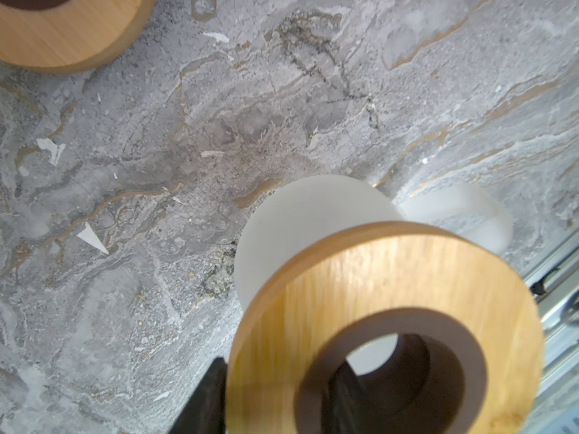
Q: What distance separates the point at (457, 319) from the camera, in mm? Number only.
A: 79
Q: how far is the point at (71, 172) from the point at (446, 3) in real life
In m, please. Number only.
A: 0.218
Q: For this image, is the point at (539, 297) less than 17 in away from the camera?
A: Yep
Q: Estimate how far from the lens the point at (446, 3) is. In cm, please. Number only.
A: 15.2
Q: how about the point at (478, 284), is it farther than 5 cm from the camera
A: Yep
